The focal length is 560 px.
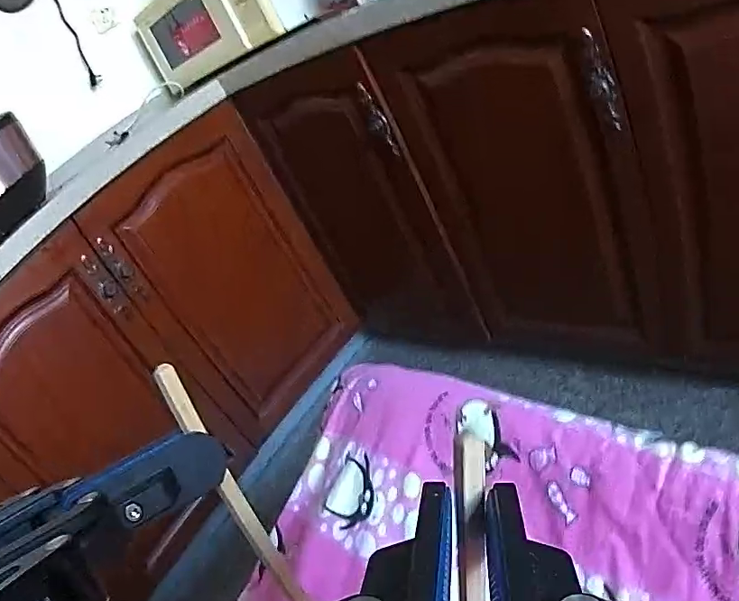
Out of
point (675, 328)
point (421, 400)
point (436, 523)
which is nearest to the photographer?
point (436, 523)

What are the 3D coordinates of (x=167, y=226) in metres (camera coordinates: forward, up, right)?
(1.064, 0.154, -0.408)

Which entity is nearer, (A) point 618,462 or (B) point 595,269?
(A) point 618,462

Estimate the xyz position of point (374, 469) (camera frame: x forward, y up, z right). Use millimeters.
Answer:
(370, -115, 2)

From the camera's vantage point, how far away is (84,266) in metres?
0.948

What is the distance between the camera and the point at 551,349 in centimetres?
108.9

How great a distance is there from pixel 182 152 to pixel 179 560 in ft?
2.873

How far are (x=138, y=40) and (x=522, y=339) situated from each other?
140.8 cm

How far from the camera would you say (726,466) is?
229 mm

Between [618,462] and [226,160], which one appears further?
[226,160]

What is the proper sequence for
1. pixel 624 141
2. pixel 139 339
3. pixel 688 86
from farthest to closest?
1. pixel 139 339
2. pixel 624 141
3. pixel 688 86

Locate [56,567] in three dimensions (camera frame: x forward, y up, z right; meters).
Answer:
(0.103, -0.057, -0.075)

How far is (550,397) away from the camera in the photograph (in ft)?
3.499

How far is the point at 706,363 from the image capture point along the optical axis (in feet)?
2.797

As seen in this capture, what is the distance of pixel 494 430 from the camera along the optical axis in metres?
0.327

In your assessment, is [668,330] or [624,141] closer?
[624,141]

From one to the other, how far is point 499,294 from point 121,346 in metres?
0.750

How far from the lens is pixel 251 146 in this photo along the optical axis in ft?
3.880

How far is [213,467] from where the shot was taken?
168 millimetres

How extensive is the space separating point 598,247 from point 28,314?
995 mm

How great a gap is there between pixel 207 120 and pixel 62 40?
0.704 metres

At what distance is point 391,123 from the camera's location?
0.932m

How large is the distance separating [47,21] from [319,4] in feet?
2.658
